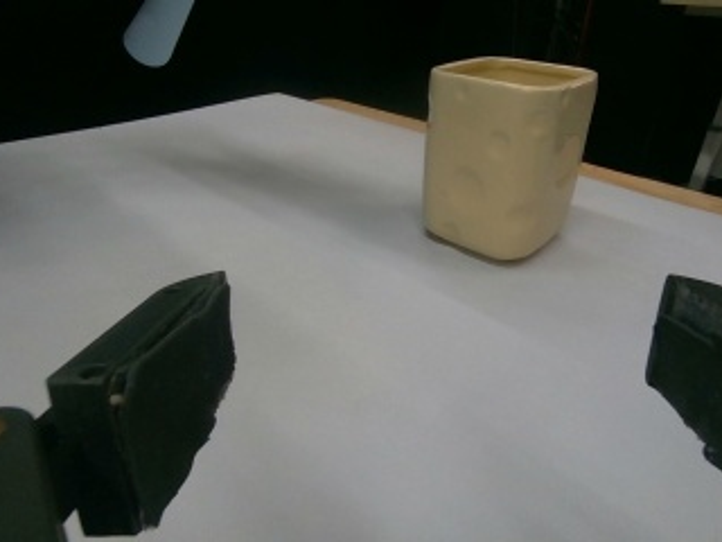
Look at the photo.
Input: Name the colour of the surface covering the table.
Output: The surface covering the table is white.
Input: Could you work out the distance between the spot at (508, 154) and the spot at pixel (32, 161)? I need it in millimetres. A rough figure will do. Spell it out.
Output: Four hundred forty-eight millimetres.
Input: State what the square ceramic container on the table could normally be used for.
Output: Holding small items or liquid
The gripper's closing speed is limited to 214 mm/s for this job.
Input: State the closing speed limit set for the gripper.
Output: The gripper's closing speed limit is 214 mm/s.
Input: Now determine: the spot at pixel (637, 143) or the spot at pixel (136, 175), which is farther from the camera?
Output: The spot at pixel (637, 143).
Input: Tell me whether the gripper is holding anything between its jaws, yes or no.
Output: No, there is nothing held between the gripper's jaws.
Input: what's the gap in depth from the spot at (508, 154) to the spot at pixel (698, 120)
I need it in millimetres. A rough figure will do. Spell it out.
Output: One thousand one hundred ninety-nine millimetres.
